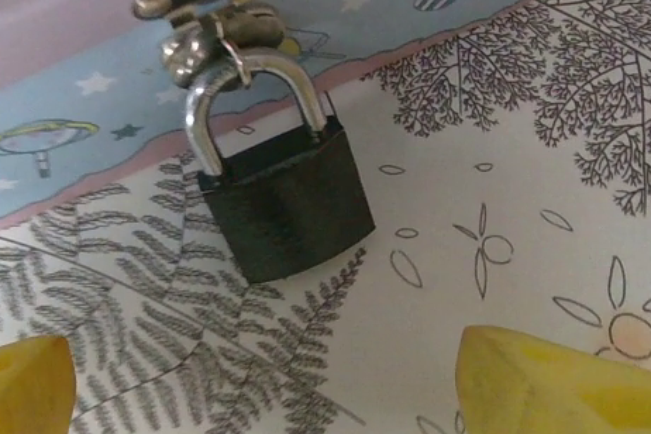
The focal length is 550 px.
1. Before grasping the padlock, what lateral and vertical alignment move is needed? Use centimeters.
0.5 cm to the right, then 1.3 cm up.
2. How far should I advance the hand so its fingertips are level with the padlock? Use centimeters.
2.9 cm.
